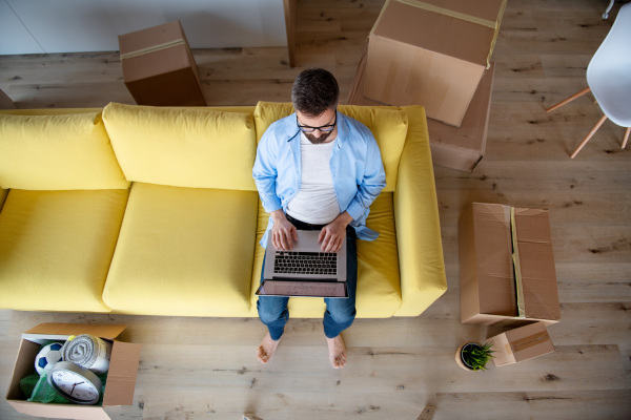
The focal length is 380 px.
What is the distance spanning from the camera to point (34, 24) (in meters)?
2.42

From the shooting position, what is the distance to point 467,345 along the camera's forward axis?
1.77 m

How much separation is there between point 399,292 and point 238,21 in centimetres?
198

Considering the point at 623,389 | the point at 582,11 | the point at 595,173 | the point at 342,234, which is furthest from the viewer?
the point at 582,11

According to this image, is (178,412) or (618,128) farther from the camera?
(618,128)

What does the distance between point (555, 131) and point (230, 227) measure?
6.82 ft

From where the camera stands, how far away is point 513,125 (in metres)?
2.38

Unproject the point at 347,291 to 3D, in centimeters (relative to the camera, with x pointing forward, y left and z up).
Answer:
(141, -12, -30)

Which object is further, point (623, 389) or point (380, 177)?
point (623, 389)

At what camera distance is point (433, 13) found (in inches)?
67.8

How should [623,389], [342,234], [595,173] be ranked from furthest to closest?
1. [595,173]
2. [623,389]
3. [342,234]

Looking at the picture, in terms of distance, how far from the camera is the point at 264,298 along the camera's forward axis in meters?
1.57

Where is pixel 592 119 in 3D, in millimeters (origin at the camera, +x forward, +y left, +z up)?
(2400, -1762, 578)

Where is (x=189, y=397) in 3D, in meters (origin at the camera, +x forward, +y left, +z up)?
(1.77, 0.59, -0.88)

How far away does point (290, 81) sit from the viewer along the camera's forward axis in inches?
98.3

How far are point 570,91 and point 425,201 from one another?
1.72 meters

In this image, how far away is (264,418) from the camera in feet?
5.71

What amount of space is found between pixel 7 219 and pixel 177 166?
824 millimetres

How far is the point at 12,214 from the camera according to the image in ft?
5.68

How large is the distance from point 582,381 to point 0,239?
2.76 metres

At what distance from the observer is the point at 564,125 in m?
2.38

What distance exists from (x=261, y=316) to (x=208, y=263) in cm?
32

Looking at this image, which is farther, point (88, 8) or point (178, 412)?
point (88, 8)
